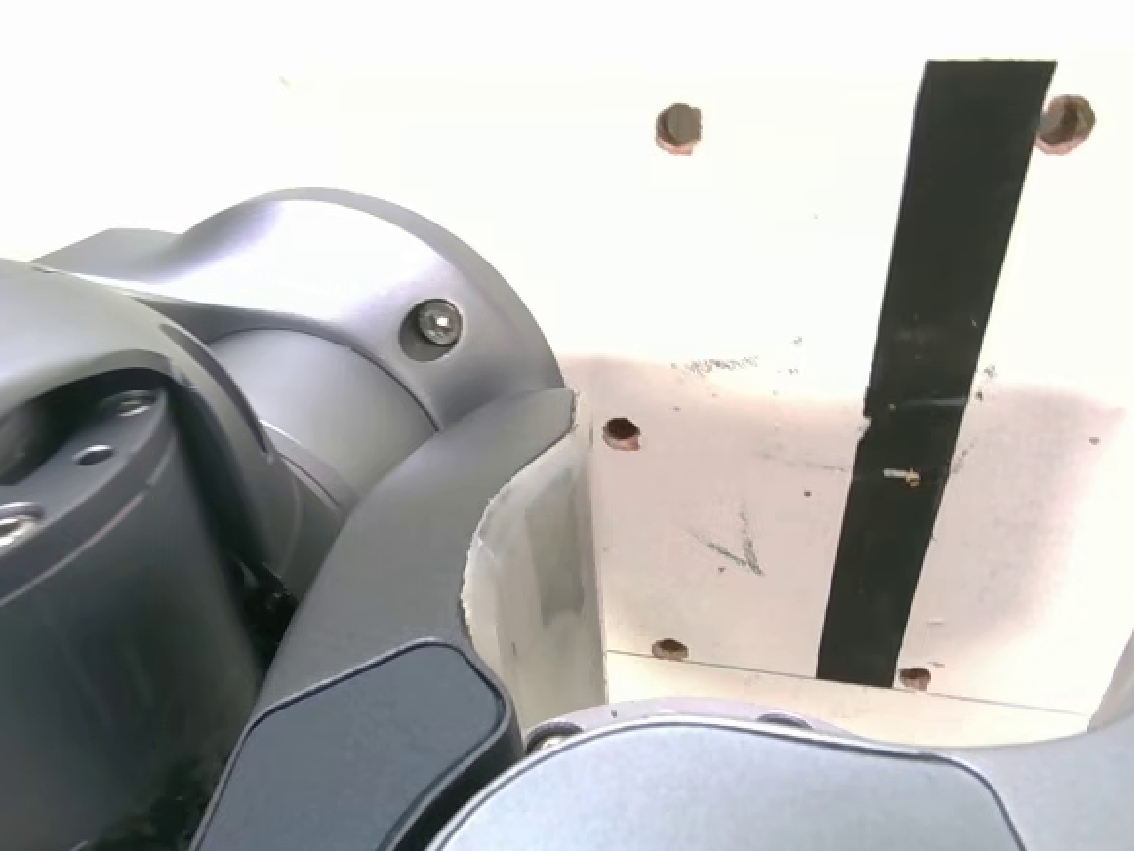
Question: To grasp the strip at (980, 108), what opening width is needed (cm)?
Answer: Approx. 2.0 centimetres

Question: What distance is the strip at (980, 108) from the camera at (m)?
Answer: Approx. 0.127 metres

